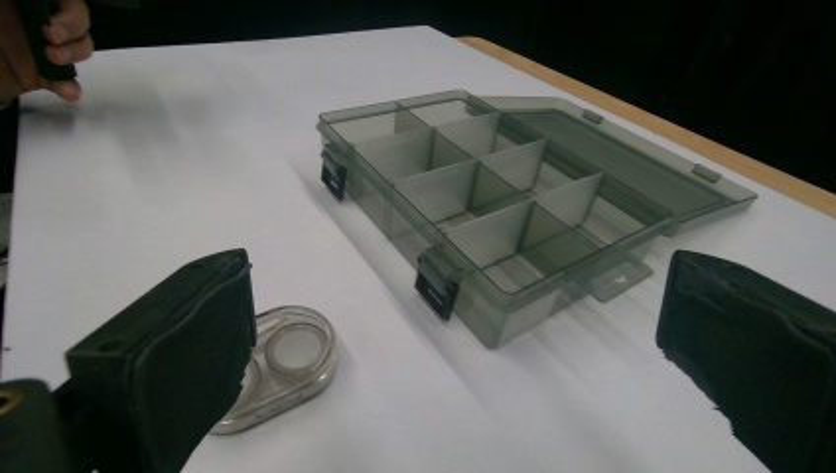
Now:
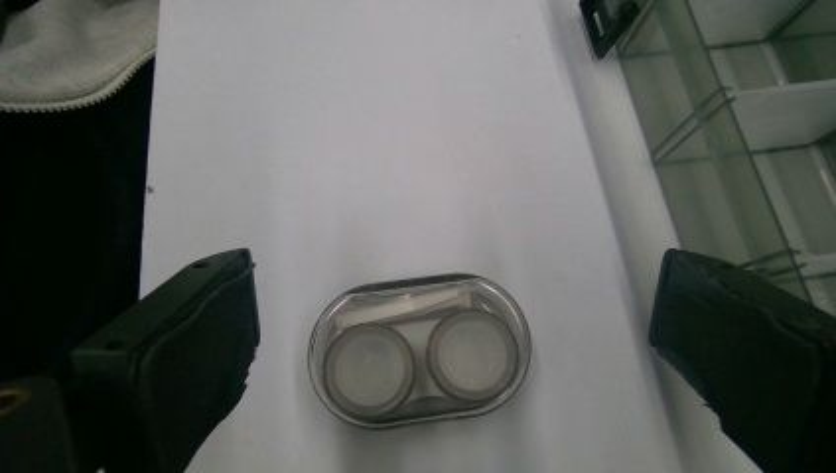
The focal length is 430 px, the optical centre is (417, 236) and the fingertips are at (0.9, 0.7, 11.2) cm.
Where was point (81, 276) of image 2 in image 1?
out of view
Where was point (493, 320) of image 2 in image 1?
[306, 326]
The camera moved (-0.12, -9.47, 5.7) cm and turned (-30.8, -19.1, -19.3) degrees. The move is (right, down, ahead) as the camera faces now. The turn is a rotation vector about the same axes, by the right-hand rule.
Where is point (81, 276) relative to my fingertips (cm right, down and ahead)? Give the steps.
Same point in image 1: out of view, so can't triangulate
Depth ≈ 19.7 cm
Right of the camera = (x − centre x) × depth / focal length = (81 − 417) × 19.7 / 430 = -15.4 cm
Down from the camera = (y − centre y) × depth / focal length = (276 − 236) × 19.7 / 430 = 1.8 cm
Offset = (right, down, depth) − fingertips = (-15.4, 1.8, 19.7) − (0.9, 0.7, 11.2) = (-16.3, 1.1, 8.5) cm
Would closing now pinch that exact spot? no
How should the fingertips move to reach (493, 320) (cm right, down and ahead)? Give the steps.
Same point in image 1: (306, 326)
Lens distortion: small
With the camera's turn undone = (306, 326) rotated by (30.8, 19.1, 19.3) degrees = (468, 73)
Disparity in y = 73 − 320 = -247 px
Pixels from centre = 73 − 236 = -163 px
Depth = (focal length × move down − pixels from centre × move ahead) / disparity = (430 × (-9.47) − (-163) × 5.7) / (-247) = (-4072.1 − (-929.1)) / (-247) = -3143 / (-247) = 12.7 cm
Right of the camera = (x − centre x) × depth / focal length = (493 − 417) × 12.7 / 430 = 2.2 cm
Down from the camera = (y − centre y) × depth / focal length = (320 − 236) × 12.7 / 430 = 2.5 cm
Offset = (right, down, depth) − fingertips = (2.2, 2.5, 12.7) − (0.9, 0.7, 11.2) = (1.3, 1.8, 1.5) cm
Would closing now pinch that exact spot? no
